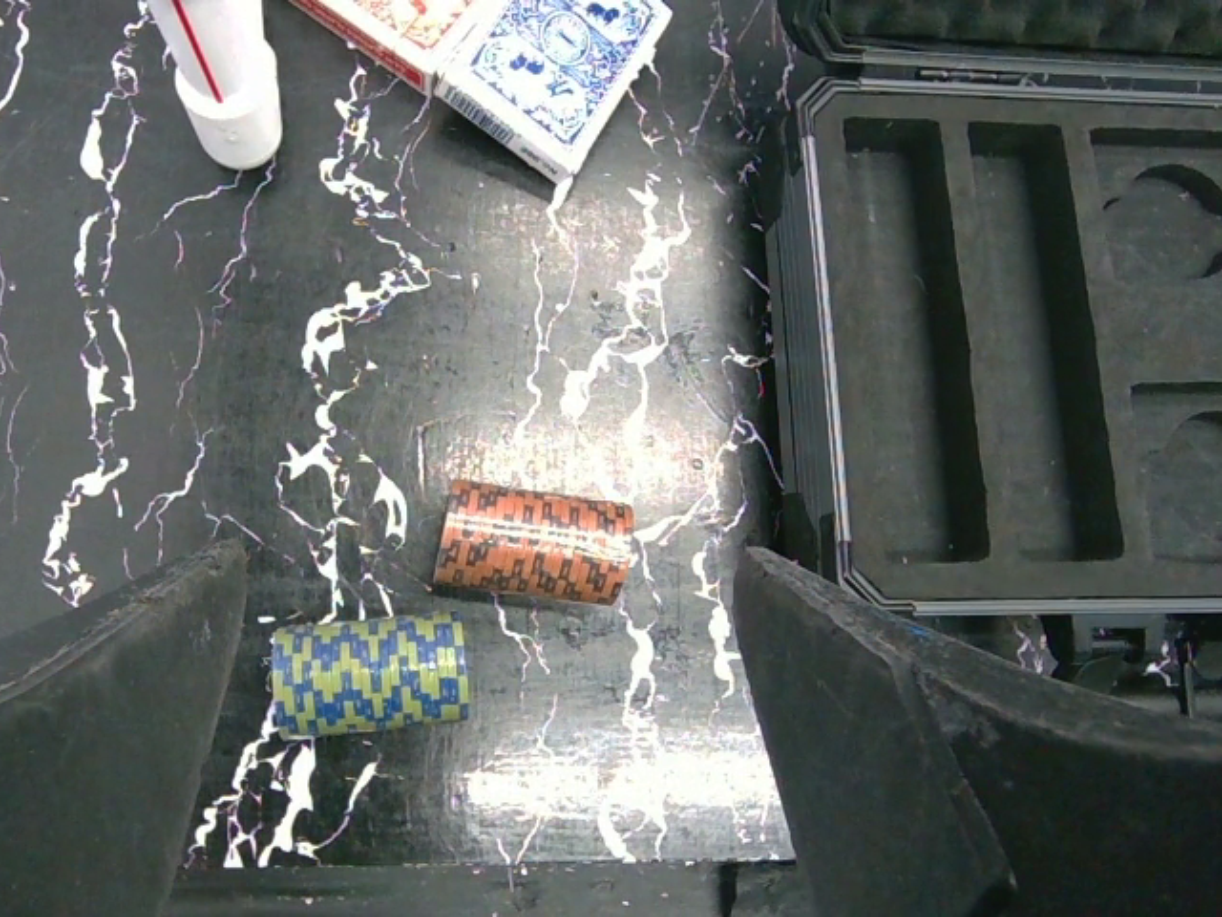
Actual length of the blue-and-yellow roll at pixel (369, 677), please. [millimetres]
66 millimetres
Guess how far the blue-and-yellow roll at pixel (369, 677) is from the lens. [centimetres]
28.0 centimetres
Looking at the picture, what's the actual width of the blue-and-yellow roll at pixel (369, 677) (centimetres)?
3.7 centimetres
